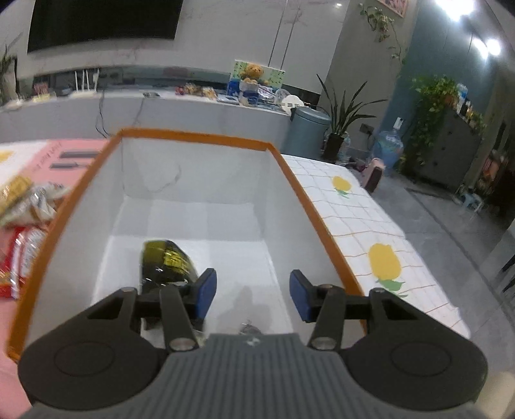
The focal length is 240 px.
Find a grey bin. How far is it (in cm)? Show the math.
Location: (310, 124)
Edge pixels: (289, 128), (323, 139)
Size in pixels = √((323 − 289)² + (139 − 128)²) = 36 px
Physical size ≈ 22.4 cm
Distance from the camera = focal length × physical size ÷ size in pixels = 240 × 22.4 ÷ 36 = 149.3 cm
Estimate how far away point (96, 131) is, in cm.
125.6
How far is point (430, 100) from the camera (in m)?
1.690
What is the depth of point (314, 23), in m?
1.312
